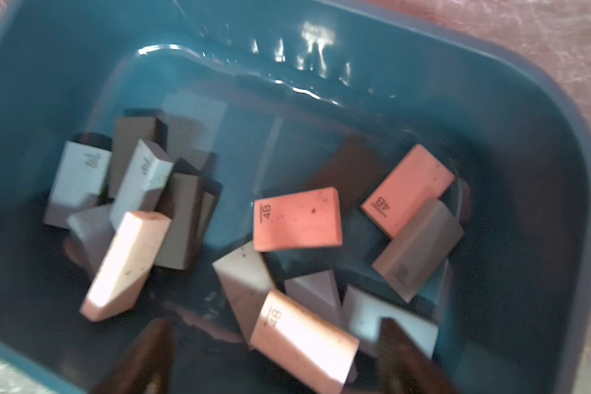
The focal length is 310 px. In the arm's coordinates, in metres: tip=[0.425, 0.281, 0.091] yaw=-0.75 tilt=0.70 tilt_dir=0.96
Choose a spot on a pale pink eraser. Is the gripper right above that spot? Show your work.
Pale pink eraser: at (304, 345)
Spot straight below the gripper: (287, 306)
Offset right in the picture ≈ 0.007 m
Offset up in the picture ≈ -0.015 m
Picture right, in the arm's axes = (cos(yaw), sin(yaw)) = (cos(-0.75), sin(-0.75)) = (0.732, -0.682)
Picture up, in the arm's axes = (-sin(yaw), cos(yaw)) = (0.682, 0.732)
Move = offset right × picture right + offset up × picture up = 0.007 × (0.732, -0.682) + (-0.015) × (0.682, 0.732) = (-0.005, -0.016) m
Target = tip + move = (0.425, 0.281) + (-0.005, -0.016) = (0.420, 0.265) m
Length of the move = √((-0.005)² + (-0.016)²) = 0.017 m
Lined up (within 0.02 m)? 0.017 < 0.02, so yes
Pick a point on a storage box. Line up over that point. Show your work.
Storage box: at (30, 52)
Spot straight below the gripper: (287, 306)
Offset right in the picture ≈ -0.121 m
Offset up in the picture ≈ 0.108 m
Picture right, in the arm's axes = (cos(yaw), sin(yaw)) = (cos(-0.75), sin(-0.75)) = (0.732, -0.682)
Picture up, in the arm's axes = (-sin(yaw), cos(yaw)) = (0.682, 0.732)
Move = offset right × picture right + offset up × picture up = -0.121 × (0.732, -0.682) + 0.108 × (0.682, 0.732) = (-0.015, 0.162) m
Target = tip + move = (0.425, 0.281) + (-0.015, 0.162) = (0.410, 0.443) m
Length of the move = √((-0.015)² + 0.162²) = 0.163 m
Lined up before the move (within 0.02 m)? 0.163 ≥ 0.02, so no
